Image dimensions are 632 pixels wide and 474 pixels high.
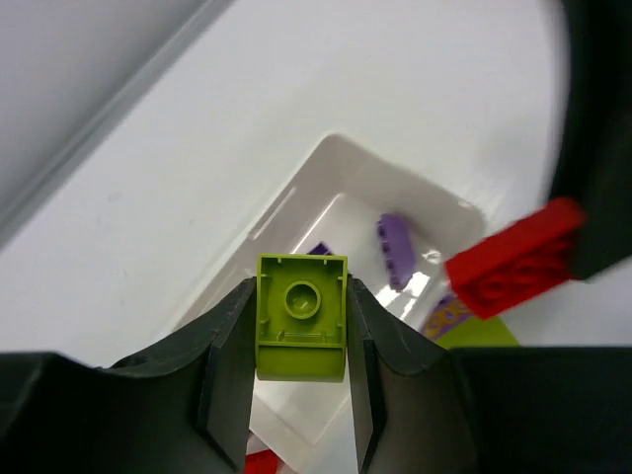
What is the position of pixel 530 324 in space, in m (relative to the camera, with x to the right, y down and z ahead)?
(0.179, 0.074, 0.325)

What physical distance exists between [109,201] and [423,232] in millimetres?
341

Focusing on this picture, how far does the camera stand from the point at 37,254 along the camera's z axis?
428 millimetres

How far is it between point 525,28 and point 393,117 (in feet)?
0.562

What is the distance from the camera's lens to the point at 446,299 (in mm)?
314

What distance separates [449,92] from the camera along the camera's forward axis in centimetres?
39.9

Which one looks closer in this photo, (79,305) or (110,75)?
(79,305)

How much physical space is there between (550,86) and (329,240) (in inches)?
10.60

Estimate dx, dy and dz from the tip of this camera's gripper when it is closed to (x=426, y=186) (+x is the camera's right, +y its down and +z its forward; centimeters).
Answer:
(8.5, -5.6, 13.6)

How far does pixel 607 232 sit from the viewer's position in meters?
0.151

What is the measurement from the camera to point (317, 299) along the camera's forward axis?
14.0 centimetres

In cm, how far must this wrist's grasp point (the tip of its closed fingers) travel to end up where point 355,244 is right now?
22.3

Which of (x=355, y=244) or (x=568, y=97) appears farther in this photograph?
(x=355, y=244)

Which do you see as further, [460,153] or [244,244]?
[460,153]

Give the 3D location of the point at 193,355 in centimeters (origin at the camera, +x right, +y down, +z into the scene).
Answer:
(-2.4, 2.2, 7.3)

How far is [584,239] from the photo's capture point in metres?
0.155

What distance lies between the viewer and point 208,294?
29.3 cm

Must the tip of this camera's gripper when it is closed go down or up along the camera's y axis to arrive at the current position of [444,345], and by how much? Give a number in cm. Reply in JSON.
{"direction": "down", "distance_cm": 6.6}

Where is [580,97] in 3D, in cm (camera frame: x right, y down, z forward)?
(10.2, -5.5, 15.0)

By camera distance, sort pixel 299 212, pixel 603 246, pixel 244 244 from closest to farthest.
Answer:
pixel 603 246 < pixel 244 244 < pixel 299 212

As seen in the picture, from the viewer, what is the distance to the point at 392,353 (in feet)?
0.246

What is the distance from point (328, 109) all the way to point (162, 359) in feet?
1.260

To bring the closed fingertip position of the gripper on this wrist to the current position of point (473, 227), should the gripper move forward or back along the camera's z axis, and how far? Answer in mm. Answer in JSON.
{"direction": "forward", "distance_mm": 126}

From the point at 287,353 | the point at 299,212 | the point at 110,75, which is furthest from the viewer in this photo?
the point at 110,75

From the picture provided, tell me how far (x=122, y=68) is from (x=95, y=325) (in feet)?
1.061

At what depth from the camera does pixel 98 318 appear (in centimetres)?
39.3

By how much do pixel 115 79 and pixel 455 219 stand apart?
1.500ft
